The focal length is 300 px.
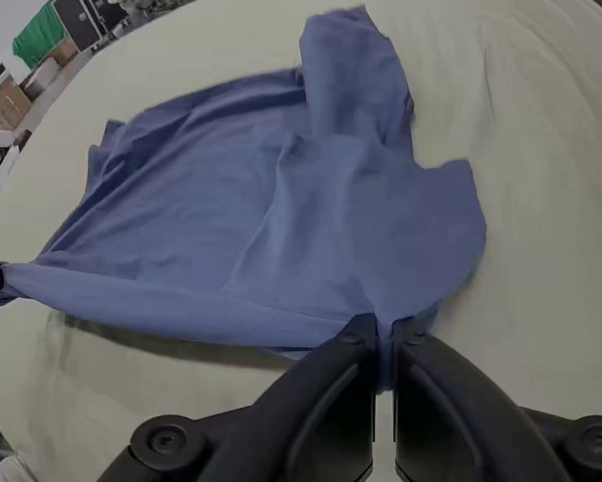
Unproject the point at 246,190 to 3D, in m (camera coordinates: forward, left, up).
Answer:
(0.248, 0.046, 0.040)

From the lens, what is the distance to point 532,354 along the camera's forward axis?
162mm

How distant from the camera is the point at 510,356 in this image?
0.168 meters

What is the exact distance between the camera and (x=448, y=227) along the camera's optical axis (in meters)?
0.205

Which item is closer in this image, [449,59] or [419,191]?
[419,191]

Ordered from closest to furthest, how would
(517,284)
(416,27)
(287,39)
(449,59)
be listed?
1. (517,284)
2. (449,59)
3. (416,27)
4. (287,39)

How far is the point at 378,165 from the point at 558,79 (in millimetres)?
285

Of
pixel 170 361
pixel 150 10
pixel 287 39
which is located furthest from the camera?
pixel 150 10

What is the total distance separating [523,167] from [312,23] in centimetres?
29.8

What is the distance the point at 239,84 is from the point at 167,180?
0.179 meters

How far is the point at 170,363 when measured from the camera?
26.1 cm

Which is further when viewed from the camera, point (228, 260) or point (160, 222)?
point (160, 222)

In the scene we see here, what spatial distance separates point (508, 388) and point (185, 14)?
127.9cm

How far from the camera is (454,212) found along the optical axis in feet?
0.696

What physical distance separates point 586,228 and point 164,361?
0.395 m

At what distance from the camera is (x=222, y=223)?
241 mm

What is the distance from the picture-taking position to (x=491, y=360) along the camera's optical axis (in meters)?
0.173

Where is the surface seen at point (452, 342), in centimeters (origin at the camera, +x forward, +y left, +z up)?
(18.9, -10.2, -7.6)

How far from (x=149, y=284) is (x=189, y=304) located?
0.064 m

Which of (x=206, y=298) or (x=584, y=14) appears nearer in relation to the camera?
(x=206, y=298)

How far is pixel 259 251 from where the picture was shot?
21.7cm

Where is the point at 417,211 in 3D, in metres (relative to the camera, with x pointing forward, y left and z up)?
(0.211, -0.086, 0.021)

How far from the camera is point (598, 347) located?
0.454 ft
